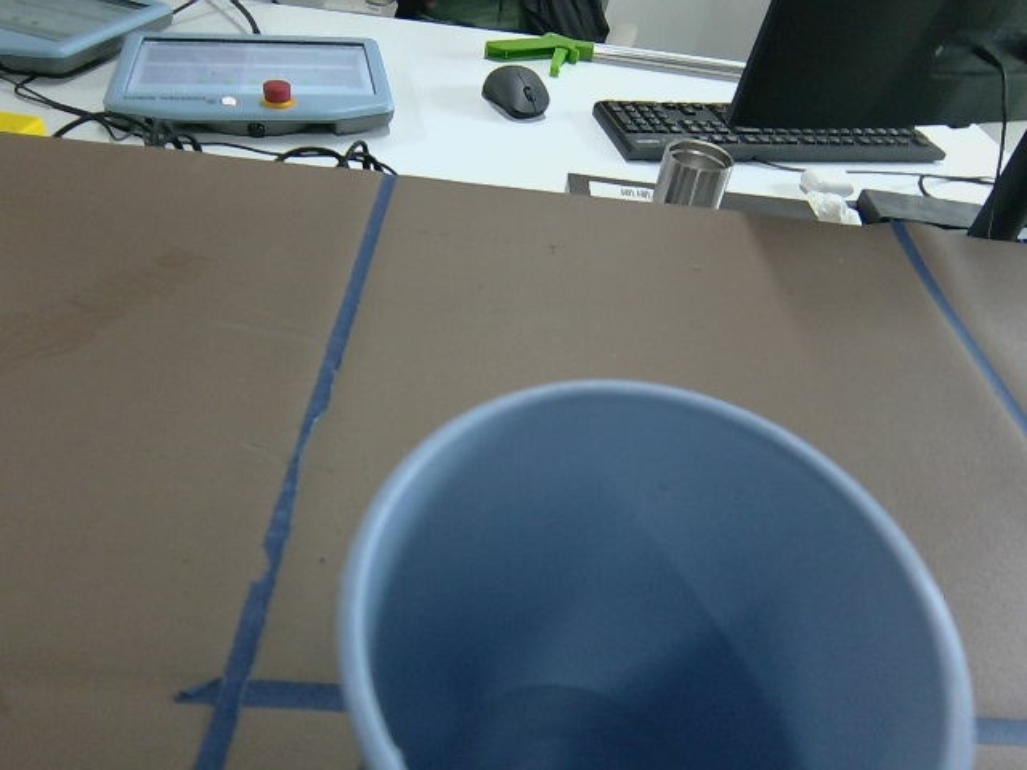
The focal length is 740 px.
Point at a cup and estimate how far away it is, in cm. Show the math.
Pixel: (697, 167)
Edge pixels: (660, 166), (727, 182)
Apparent size = sqrt((727 - 660)^2 + (182 - 166)^2) = 69 px
True size ≈ 5.6 cm
Depth = focal length * true size / apparent size = 740 * 5.6 / 69 = 60.1 cm
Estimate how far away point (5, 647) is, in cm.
26.6
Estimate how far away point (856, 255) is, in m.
0.548
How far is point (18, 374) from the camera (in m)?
0.365
